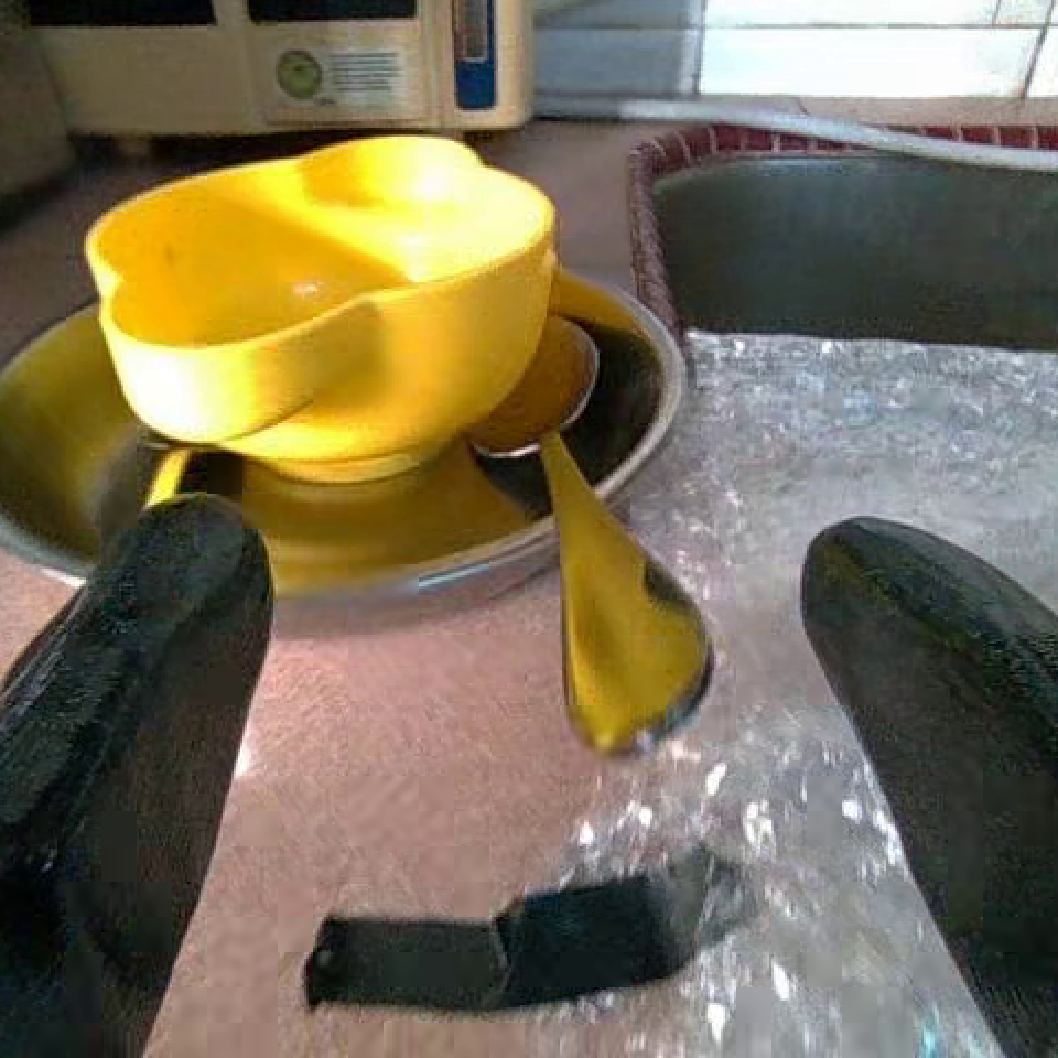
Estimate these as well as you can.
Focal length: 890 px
### Is the yellow bowl at x=380, y=314's width bigger than 2 inches?
[1] Yes
[2] No
1

### Could you tell me how far apart the yellow bowl at x=380, y=314 and the shiny round metal dish at x=51, y=452 really are?
[1] 7 inches
[2] 4 inches
[3] 16 inches
2

